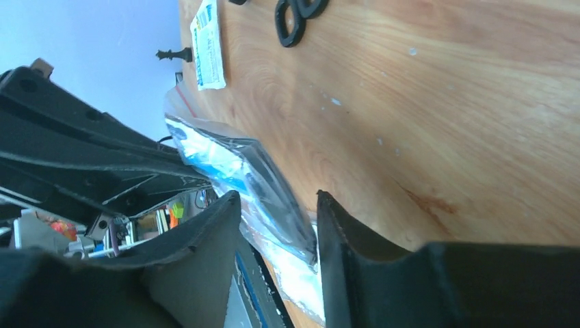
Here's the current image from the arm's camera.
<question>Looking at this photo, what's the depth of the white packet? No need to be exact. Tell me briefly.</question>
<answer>About 34 centimetres from the camera.</answer>
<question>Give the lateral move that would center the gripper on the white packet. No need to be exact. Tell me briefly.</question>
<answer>Maybe 9 centimetres to the left.</answer>
